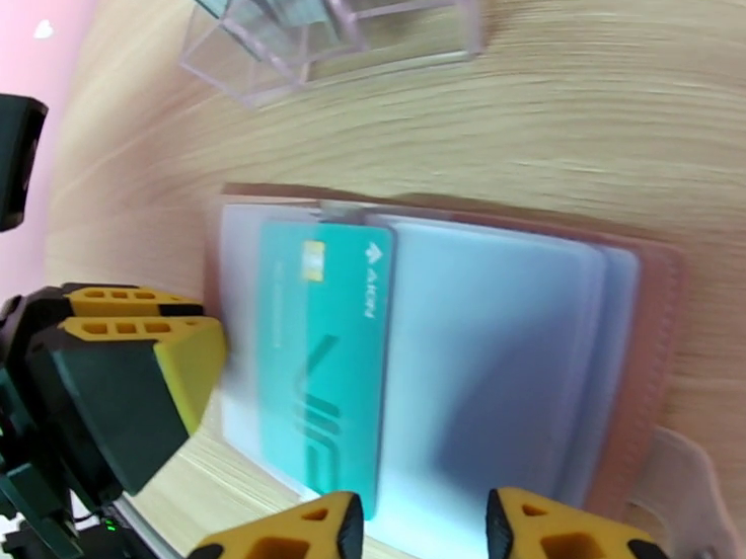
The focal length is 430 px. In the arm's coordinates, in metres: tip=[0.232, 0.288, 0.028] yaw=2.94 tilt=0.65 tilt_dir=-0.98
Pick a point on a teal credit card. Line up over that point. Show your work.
Teal credit card: at (324, 272)
Where the gripper would land: (459, 479)
Offset right in the picture ≈ -0.041 m
Offset up in the picture ≈ 0.055 m
Picture right, in the arm's axes = (cos(yaw), sin(yaw)) = (cos(2.94), sin(2.94)) = (-0.980, 0.200)
Picture up, in the arm's axes = (-sin(yaw), cos(yaw)) = (-0.200, -0.980)
Move = offset right × picture right + offset up × picture up = -0.041 × (-0.980, 0.200) + 0.055 × (-0.200, -0.980) = (0.029, -0.062) m
Target = tip + move = (0.232, 0.288) + (0.029, -0.062) = (0.261, 0.226) m
Length of the move = √(0.029² + (-0.062)²) = 0.068 m
Lined up to begin with (within 0.02 m)? 0.068 ≥ 0.02, so no
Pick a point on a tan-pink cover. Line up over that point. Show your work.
Tan-pink cover: at (660, 296)
Where the gripper would land: (459, 479)
Offset right in the picture ≈ 0.047 m
Offset up in the picture ≈ 0.048 m
Picture right, in the arm's axes = (cos(yaw), sin(yaw)) = (cos(2.94), sin(2.94)) = (-0.980, 0.200)
Picture up, in the arm's axes = (-sin(yaw), cos(yaw)) = (-0.200, -0.980)
Move = offset right × picture right + offset up × picture up = 0.047 × (-0.980, 0.200) + 0.048 × (-0.200, -0.980) = (-0.056, -0.038) m
Target = tip + move = (0.232, 0.288) + (-0.056, -0.038) = (0.176, 0.250) m
Length of the move = √((-0.056)² + (-0.038)²) = 0.068 m
Lined up to begin with (within 0.02 m)? 0.068 ≥ 0.02, so no
